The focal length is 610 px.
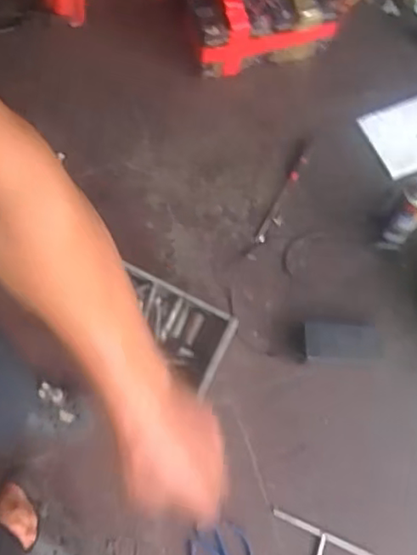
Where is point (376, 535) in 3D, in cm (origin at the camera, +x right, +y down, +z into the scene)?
(30.1, 45.8, 122.6)

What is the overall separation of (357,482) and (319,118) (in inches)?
32.87

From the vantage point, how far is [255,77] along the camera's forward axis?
5.030 feet

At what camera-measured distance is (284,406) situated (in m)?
1.302

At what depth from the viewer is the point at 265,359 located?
1326mm

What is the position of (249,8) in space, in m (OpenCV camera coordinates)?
(0.104, -0.672, 1.453)

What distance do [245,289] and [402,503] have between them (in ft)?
1.620

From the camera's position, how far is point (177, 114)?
1496 millimetres

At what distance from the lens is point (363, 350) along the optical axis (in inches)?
51.90

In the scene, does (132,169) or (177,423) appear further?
(132,169)

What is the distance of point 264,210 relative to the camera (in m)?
1.443

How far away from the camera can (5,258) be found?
364mm

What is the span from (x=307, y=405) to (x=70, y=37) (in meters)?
1.101

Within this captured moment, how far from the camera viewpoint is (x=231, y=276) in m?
1.395

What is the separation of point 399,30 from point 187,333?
40.94 inches

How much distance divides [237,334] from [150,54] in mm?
755

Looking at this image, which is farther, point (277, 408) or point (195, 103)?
point (195, 103)

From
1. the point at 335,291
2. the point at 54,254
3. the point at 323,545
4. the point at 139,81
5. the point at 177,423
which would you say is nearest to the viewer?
the point at 54,254

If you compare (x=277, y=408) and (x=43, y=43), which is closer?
(x=277, y=408)

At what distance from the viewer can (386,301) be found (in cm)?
137.0

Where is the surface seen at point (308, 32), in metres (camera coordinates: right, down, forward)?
(0.253, -0.614, 1.478)

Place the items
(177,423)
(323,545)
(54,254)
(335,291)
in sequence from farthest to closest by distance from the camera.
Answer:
(335,291)
(323,545)
(177,423)
(54,254)

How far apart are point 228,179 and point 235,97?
0.231 metres
